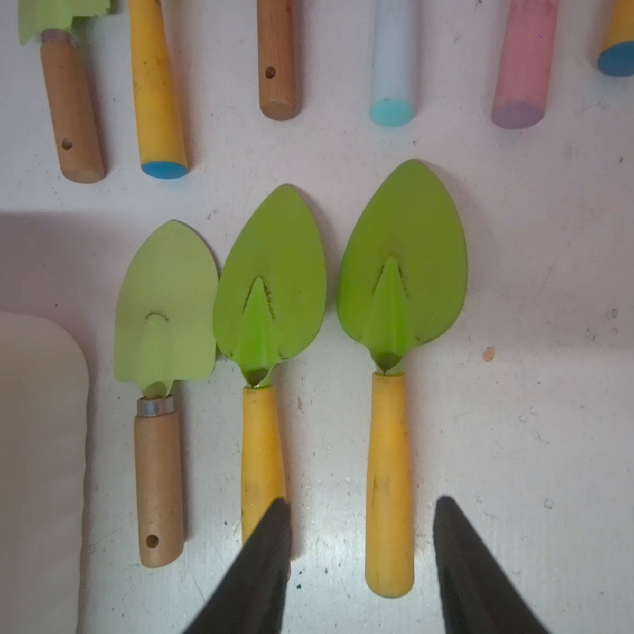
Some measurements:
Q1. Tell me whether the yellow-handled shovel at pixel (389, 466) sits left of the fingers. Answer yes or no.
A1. no

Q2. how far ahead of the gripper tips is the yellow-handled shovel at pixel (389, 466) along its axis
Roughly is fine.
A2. 6 cm

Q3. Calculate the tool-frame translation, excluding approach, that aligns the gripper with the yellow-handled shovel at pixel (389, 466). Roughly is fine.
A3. 1 cm to the right and 5 cm down

